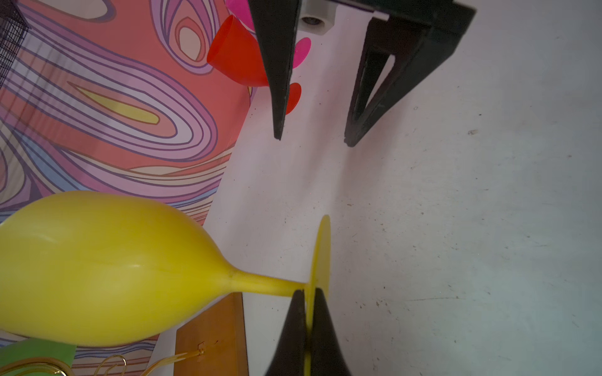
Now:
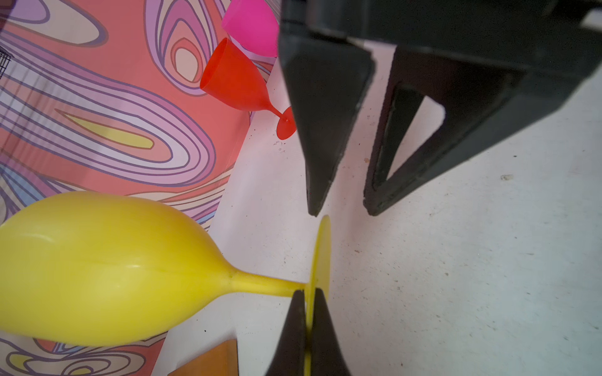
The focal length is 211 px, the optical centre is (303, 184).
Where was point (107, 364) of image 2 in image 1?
hidden
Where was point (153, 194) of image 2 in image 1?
[159, 167]
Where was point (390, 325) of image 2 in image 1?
[375, 259]
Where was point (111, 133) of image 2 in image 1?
[119, 107]
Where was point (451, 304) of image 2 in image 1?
[424, 236]
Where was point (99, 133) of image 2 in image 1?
[109, 106]
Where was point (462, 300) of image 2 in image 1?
[433, 231]
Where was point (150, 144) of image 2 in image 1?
[156, 119]
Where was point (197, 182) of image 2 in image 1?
[200, 158]
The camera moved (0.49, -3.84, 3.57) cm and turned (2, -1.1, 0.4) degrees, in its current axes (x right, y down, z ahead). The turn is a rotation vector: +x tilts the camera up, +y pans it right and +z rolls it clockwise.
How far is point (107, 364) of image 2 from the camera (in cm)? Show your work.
In image 1: hidden, so can't triangulate
Estimated depth ~ 48.4 cm
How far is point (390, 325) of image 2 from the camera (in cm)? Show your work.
In image 1: (375, 259)
Lens distortion: small, but non-square pixels can throw off triangulation
Estimated depth ~ 20.4 cm
